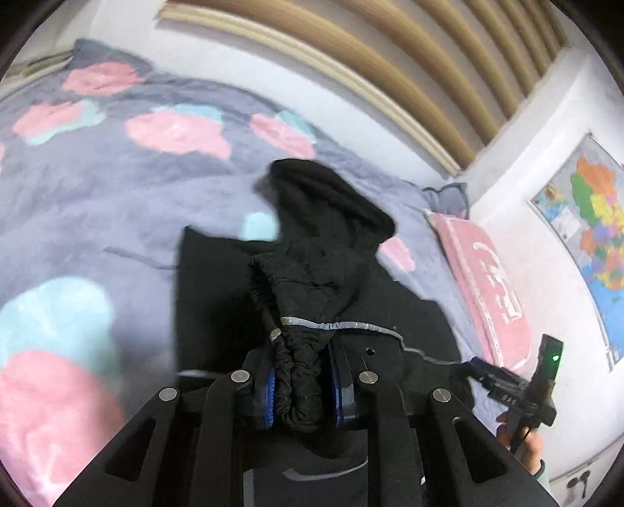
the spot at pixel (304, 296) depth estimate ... 12cm
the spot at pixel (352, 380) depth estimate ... 8cm
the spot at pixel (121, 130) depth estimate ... 29cm
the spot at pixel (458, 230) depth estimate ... 81cm
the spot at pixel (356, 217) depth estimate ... 47cm
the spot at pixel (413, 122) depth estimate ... 74cm
